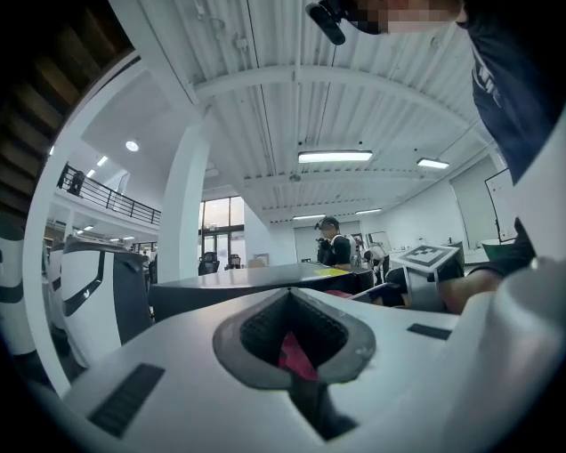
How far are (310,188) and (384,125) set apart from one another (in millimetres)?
2170

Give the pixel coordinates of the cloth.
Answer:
(293, 354)

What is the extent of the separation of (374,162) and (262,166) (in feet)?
7.70

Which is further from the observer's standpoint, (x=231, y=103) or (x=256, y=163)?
(x=256, y=163)

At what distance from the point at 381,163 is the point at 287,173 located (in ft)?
6.98

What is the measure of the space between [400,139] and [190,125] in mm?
3174

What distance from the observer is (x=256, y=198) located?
357.9 centimetres

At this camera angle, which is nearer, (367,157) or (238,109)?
(238,109)

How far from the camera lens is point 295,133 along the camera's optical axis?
1684 mm

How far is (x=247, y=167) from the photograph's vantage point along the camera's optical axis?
2.40 metres

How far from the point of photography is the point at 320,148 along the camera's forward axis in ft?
6.62

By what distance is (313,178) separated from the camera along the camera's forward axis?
8.804ft

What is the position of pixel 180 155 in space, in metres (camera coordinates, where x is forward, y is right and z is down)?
(1.003, -0.973, -0.661)

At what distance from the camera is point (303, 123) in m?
1.53

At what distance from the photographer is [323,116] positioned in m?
1.42

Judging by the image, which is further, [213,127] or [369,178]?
[369,178]

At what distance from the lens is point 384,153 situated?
2070 millimetres

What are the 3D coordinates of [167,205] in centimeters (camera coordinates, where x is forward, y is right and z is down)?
(89.3, -92.7, -16.5)
